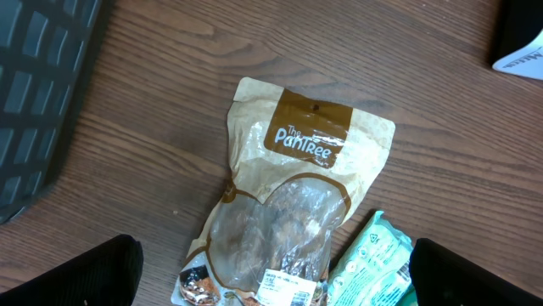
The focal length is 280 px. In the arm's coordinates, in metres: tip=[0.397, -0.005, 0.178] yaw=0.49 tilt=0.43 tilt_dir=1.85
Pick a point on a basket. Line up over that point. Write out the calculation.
Basket: at (42, 101)
Going straight down, the gripper lands at: (255, 185)
Error right in the picture ≈ -0.151 m
Error up in the picture ≈ 0.065 m
Picture right, in the arm's axes = (cos(yaw), sin(yaw)) = (cos(0.49), sin(0.49)) = (0.882, 0.471)
Picture up, in the arm's axes = (-sin(yaw), cos(yaw)) = (-0.471, 0.882)
Move = error right × picture right + error up × picture up = -0.151 × (0.882, 0.471) + 0.065 × (-0.471, 0.882) = (-0.164, -0.014) m
Goal = tip + move = (0.397, -0.005) + (-0.164, -0.014) = (0.233, -0.019) m
Distance to move = √((-0.164)² + (-0.014)²) = 0.165 m
Lined up already (within 0.02 m)? 0.165 ≥ 0.02, so no
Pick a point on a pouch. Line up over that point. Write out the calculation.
Pouch: at (288, 204)
Going straight down, the gripper lands at: (255, 185)
Error right in the picture ≈ 0.030 m
Error up in the picture ≈ -0.017 m
Picture right, in the arm's axes = (cos(yaw), sin(yaw)) = (cos(0.49), sin(0.49)) = (0.882, 0.471)
Picture up, in the arm's axes = (-sin(yaw), cos(yaw)) = (-0.471, 0.882)
Move = error right × picture right + error up × picture up = 0.030 × (0.882, 0.471) + (-0.017) × (-0.471, 0.882) = (0.034, -0.001) m
Goal = tip + move = (0.397, -0.005) + (0.034, -0.001) = (0.431, -0.006) m
Distance to move = √(0.034² + (-0.001)²) = 0.034 m
Lined up already (within 0.02 m)? 0.034 ≥ 0.02, so no
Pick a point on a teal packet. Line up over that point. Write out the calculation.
Teal packet: at (372, 263)
Going straight down, the gripper lands at: (255, 185)
Error right in the picture ≈ 0.116 m
Error up in the picture ≈ -0.080 m
Picture right, in the arm's axes = (cos(yaw), sin(yaw)) = (cos(0.49), sin(0.49)) = (0.882, 0.471)
Picture up, in the arm's axes = (-sin(yaw), cos(yaw)) = (-0.471, 0.882)
Move = error right × picture right + error up × picture up = 0.116 × (0.882, 0.471) + (-0.080) × (-0.471, 0.882) = (0.140, -0.016) m
Goal = tip + move = (0.397, -0.005) + (0.140, -0.016) = (0.537, -0.021) m
Distance to move = √(0.140² + (-0.016)²) = 0.141 m
Lined up already (within 0.02 m)? 0.141 ≥ 0.02, so no
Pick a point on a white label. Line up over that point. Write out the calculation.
White label: at (284, 287)
Going straight down, the gripper lands at: (255, 185)
Error right in the picture ≈ 0.028 m
Error up in the picture ≈ -0.093 m
Picture right, in the arm's axes = (cos(yaw), sin(yaw)) = (cos(0.49), sin(0.49)) = (0.882, 0.471)
Picture up, in the arm's axes = (-sin(yaw), cos(yaw)) = (-0.471, 0.882)
Move = error right × picture right + error up × picture up = 0.028 × (0.882, 0.471) + (-0.093) × (-0.471, 0.882) = (0.068, -0.069) m
Goal = tip + move = (0.397, -0.005) + (0.068, -0.069) = (0.465, -0.074) m
Distance to move = √(0.068² + (-0.069)²) = 0.097 m
Lined up already (within 0.02 m)? 0.097 ≥ 0.02, so no
